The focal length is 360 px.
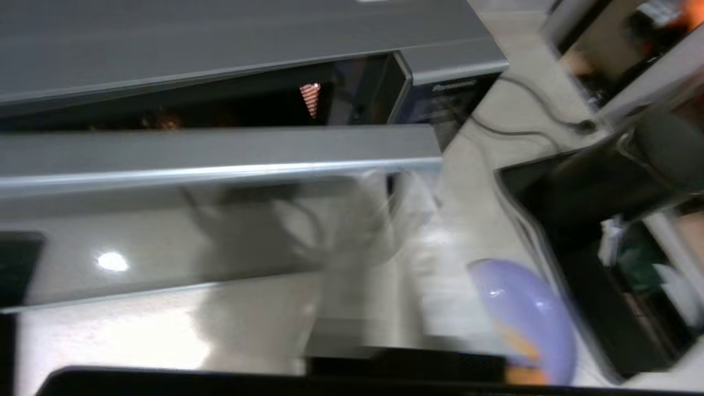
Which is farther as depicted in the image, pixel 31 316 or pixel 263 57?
pixel 31 316

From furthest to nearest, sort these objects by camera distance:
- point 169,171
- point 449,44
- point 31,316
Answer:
point 31,316 → point 449,44 → point 169,171

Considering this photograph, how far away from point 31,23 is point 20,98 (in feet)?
0.203

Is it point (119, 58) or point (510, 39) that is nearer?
point (119, 58)

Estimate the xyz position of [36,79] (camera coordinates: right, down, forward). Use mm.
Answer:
(-181, -68, 201)

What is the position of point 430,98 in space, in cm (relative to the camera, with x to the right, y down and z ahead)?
(6.0, -7.9, 27.9)

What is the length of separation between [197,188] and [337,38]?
144 millimetres

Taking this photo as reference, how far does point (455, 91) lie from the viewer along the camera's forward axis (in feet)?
0.929

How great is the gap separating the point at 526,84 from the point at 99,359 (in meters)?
0.780

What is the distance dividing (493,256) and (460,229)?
0.061m

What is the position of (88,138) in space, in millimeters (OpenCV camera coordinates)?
(-147, -34, 196)

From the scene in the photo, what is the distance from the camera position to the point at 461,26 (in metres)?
0.280

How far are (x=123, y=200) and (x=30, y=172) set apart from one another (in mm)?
43

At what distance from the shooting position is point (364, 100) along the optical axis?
30.1cm

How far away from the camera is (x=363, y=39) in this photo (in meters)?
0.258

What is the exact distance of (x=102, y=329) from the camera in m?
0.384

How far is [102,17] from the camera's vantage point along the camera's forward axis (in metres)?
0.230

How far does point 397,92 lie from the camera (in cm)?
26.8

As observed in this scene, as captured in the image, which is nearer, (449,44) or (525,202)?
(449,44)

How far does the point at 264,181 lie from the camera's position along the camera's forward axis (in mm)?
211

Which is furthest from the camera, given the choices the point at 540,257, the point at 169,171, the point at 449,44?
the point at 540,257

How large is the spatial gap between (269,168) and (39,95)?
5.23 inches

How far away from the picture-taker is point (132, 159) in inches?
7.63
